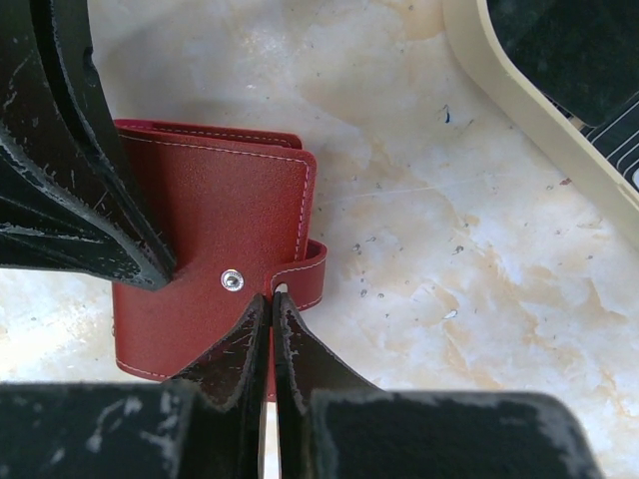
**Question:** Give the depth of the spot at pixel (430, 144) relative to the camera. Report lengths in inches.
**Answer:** Approximately 6.6 in

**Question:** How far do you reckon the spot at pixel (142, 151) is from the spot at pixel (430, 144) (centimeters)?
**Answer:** Approximately 10.5 cm

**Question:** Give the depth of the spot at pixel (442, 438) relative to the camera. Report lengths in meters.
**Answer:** Approximately 0.032 m

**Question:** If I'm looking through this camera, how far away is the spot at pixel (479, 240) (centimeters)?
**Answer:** Approximately 18.1 cm

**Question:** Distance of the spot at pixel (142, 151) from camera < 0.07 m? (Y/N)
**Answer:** N

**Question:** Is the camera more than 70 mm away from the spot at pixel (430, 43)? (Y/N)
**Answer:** Y

